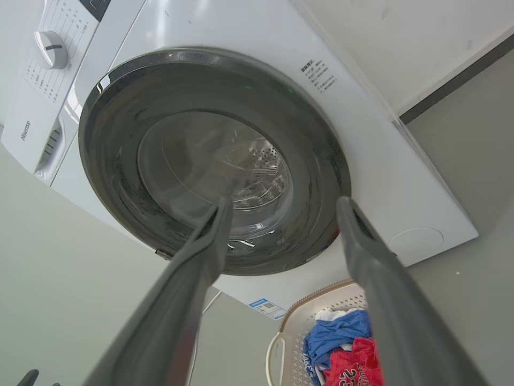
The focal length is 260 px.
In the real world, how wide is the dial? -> About 1.9 inches.
